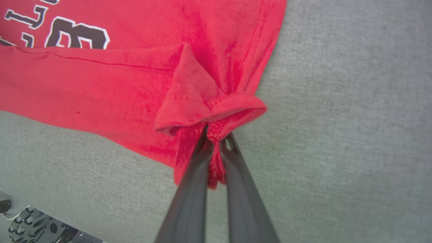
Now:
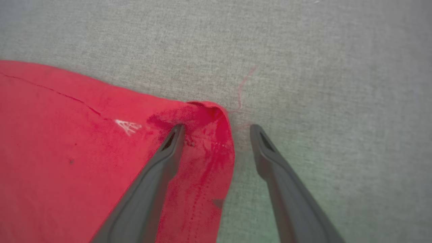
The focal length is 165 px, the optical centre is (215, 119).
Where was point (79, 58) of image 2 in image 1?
out of view
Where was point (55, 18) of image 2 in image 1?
out of view
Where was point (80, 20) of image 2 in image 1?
out of view
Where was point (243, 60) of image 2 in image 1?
out of view
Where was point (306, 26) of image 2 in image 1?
out of view
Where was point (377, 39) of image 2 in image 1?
out of view
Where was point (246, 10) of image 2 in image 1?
out of view
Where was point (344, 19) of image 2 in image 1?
out of view
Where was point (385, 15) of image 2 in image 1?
out of view
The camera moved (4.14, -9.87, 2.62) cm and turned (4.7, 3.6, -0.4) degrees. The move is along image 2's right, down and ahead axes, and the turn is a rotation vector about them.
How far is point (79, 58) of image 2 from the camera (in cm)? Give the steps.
In image 1: out of view, so can't triangulate
Depth: about 13.2 cm
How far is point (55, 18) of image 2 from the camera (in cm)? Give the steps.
In image 1: out of view, so can't triangulate
Depth: about 14.6 cm
